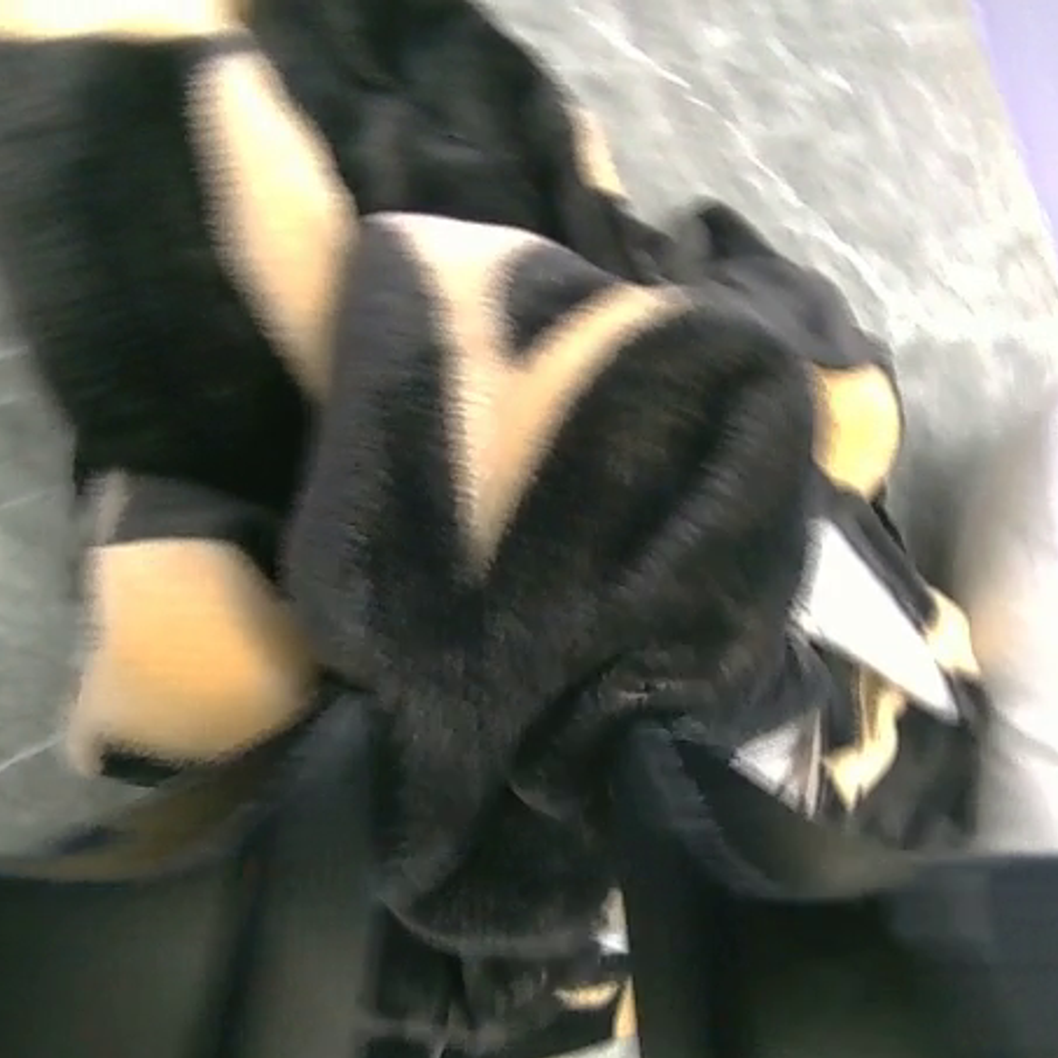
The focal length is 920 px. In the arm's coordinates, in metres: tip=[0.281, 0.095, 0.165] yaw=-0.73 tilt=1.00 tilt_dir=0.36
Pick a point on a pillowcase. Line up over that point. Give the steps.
Pillowcase: pixel (519, 514)
Spot straight below the gripper: (502, 675)
Error right in the picture ≈ -0.008 m
Error up in the picture ≈ 0.026 m
Picture right, in the arm's axes = (cos(yaw), sin(yaw)) = (cos(-0.73), sin(-0.73)) = (0.745, -0.667)
Picture up, in the arm's axes = (-sin(yaw), cos(yaw)) = (0.667, 0.745)
Move = error right × picture right + error up × picture up = -0.008 × (0.745, -0.667) + 0.026 × (0.667, 0.745) = (0.011, 0.025) m
Target = tip + move = (0.281, 0.095) + (0.011, 0.025) = (0.292, 0.120) m
Length of the move = √(0.011² + 0.025²) = 0.027 m
Already lined up (within 0.02 m)? 0.027 ≥ 0.02, so no
